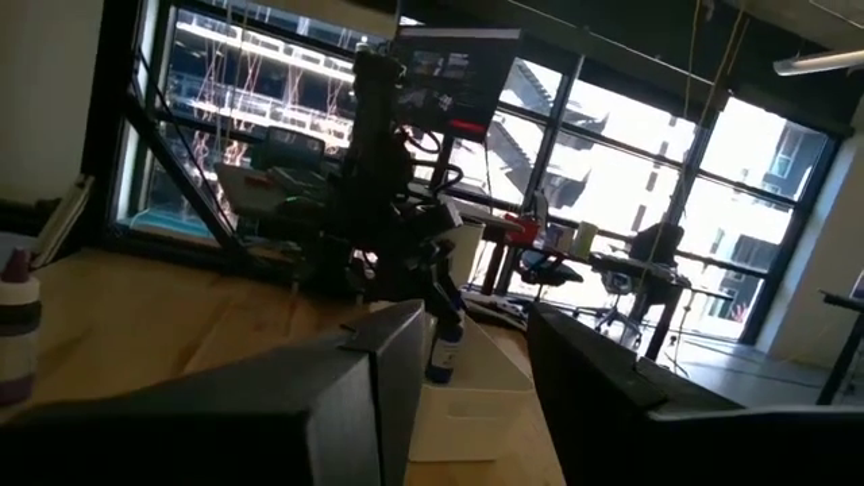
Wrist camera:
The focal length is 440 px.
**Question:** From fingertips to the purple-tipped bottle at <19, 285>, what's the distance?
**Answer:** 0.387 m

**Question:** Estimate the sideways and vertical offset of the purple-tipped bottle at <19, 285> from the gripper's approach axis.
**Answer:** 0.324 m to the left, 0.086 m down

